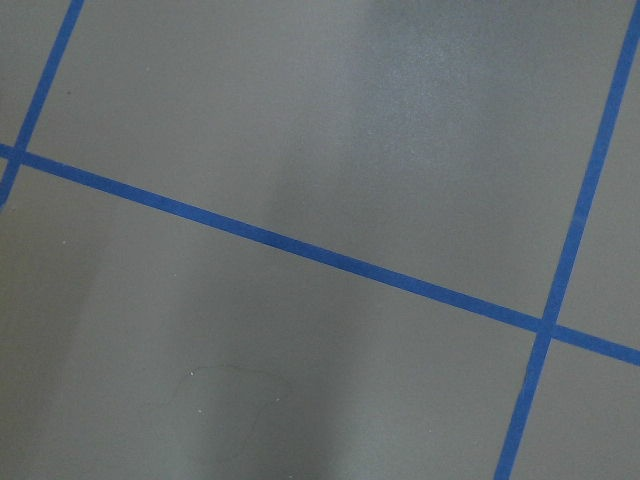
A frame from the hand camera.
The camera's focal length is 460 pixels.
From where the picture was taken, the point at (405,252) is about 0.326 metres away.
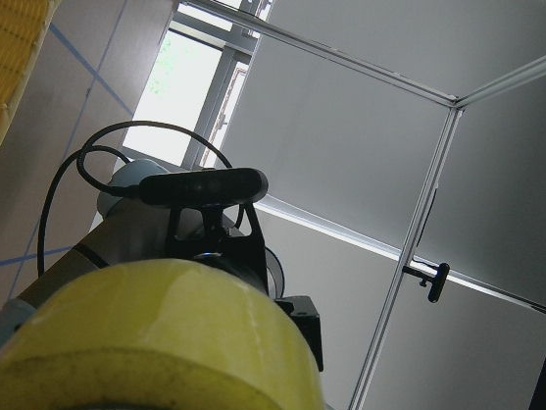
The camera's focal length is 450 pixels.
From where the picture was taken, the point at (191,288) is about 0.133 metres away.
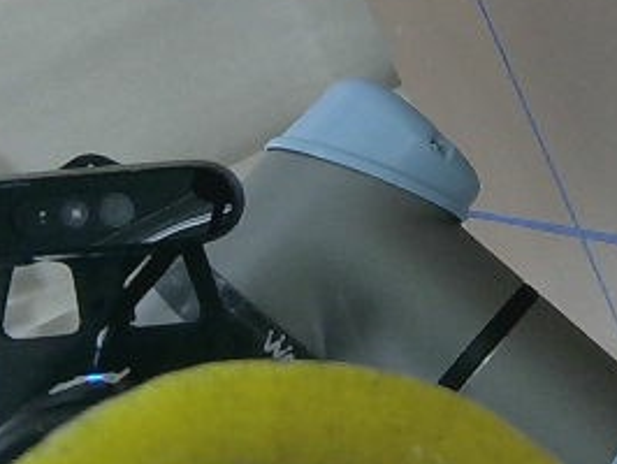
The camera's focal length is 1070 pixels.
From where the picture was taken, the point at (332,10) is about 1.865 metres away.
